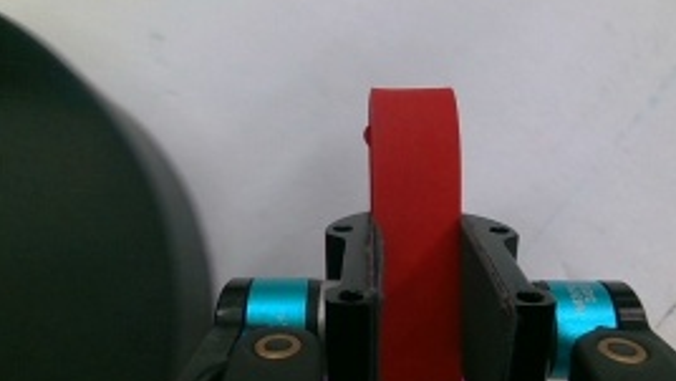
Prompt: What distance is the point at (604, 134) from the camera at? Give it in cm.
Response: That's 14.3 centimetres.

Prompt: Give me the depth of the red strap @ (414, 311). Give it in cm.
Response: Somewhere near 8.6 centimetres.

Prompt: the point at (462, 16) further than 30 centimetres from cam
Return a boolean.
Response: False

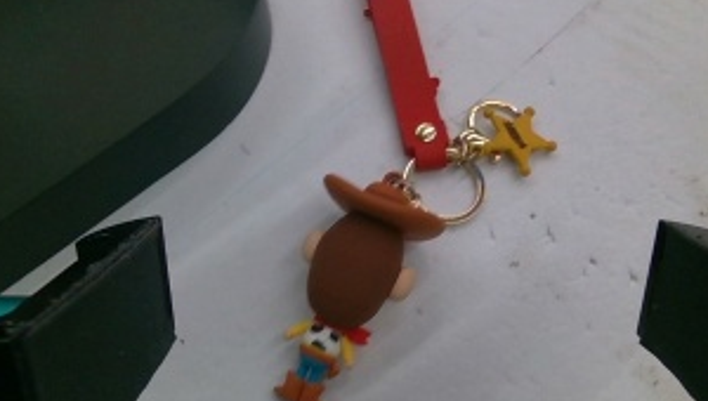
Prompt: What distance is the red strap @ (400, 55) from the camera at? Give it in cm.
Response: That's 20.5 centimetres.

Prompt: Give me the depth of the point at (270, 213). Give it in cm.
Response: Somewhere near 18.5 centimetres.

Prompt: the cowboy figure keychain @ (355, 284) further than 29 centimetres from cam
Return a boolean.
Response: False

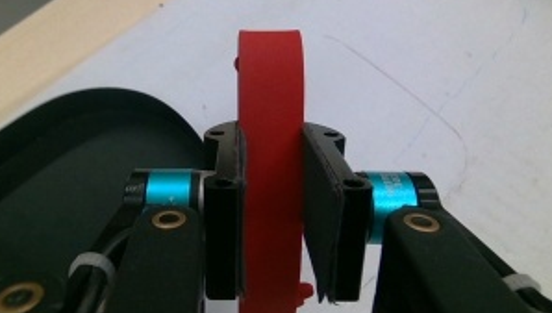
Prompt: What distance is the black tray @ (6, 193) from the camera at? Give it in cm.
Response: That's 24.1 centimetres.

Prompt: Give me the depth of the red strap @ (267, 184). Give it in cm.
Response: Somewhere near 9.0 centimetres.

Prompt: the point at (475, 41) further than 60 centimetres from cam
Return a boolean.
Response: False

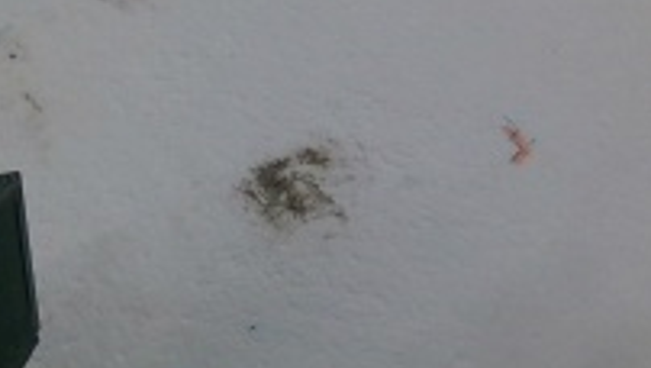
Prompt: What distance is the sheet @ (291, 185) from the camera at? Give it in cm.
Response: That's 15.6 centimetres.

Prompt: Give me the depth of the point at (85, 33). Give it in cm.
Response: Somewhere near 17.3 centimetres.

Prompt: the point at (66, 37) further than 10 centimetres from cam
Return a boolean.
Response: True

